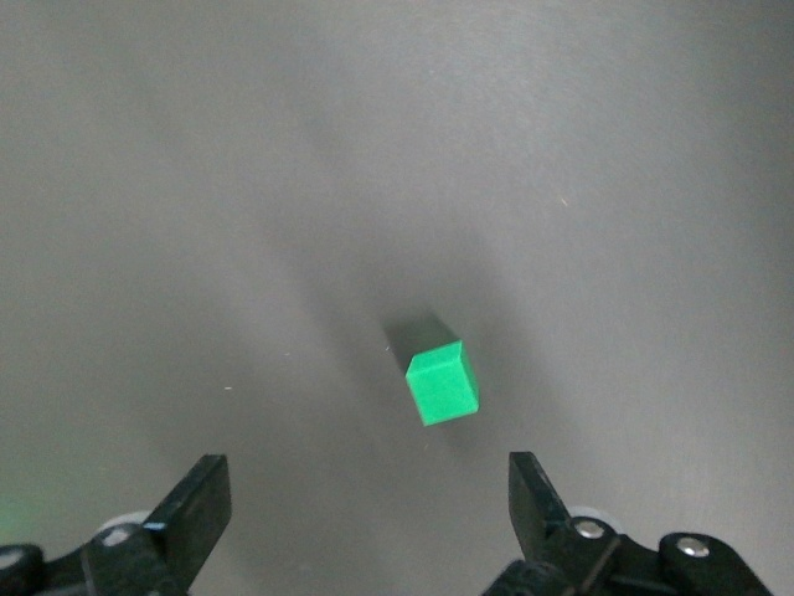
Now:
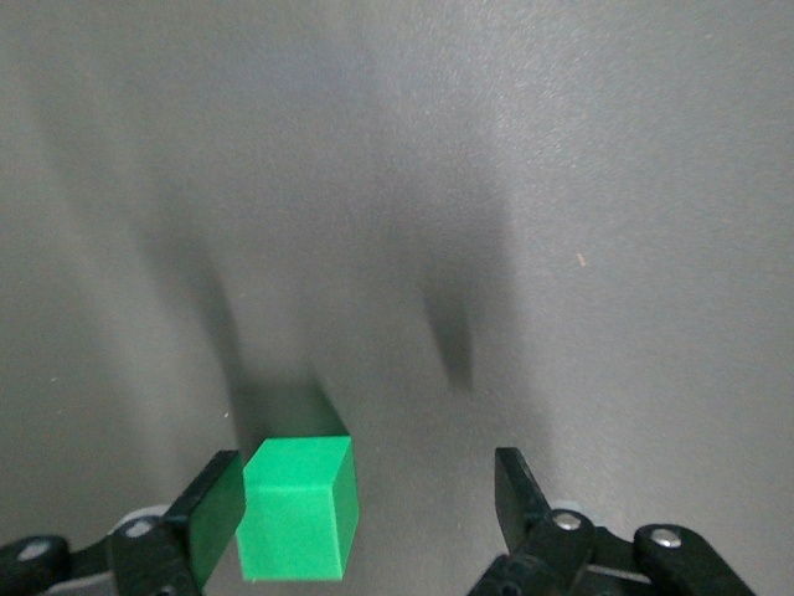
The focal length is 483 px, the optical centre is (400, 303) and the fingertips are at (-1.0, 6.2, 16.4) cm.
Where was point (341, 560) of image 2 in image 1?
[475, 399]
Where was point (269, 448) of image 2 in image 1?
[417, 357]
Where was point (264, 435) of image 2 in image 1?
[411, 353]
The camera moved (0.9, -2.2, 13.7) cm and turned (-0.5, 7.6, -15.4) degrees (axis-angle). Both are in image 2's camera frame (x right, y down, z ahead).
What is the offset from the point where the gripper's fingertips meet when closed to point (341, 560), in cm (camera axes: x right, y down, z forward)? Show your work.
Same point in image 1: (475, 399)
Lens distortion: small
With the camera's turn undone = (475, 399) rotated by (0.5, -7.6, 15.4) degrees = (384, 402)
Disparity in y = 402 - 560 = -158 px
Pixels from centre = 402 - 303 = 99 px
Depth = (focal length * move down - pixels from centre * move ahead) / disparity = (483 * (-2.2) - 99 * 13.7) / (-158) = (-1062.6 - 1356.3) / (-158) = -2418.9 / (-158) = 15.3 cm
Right of the camera = (x - centre x) * depth / focal length = (341 - 400) * 15.3 / 483 = -1.9 cm
Down from the camera = (y - centre y) * depth / focal length = (560 - 303) * 15.3 / 483 = 8.1 cm
Offset = (right, down, depth) - fingertips = (-1.9, 8.1, 15.3) - (-1.0, 6.2, 16.4) = (-0.9, 1.9, -1.1) cm
Is that point where the fingertips would close? no
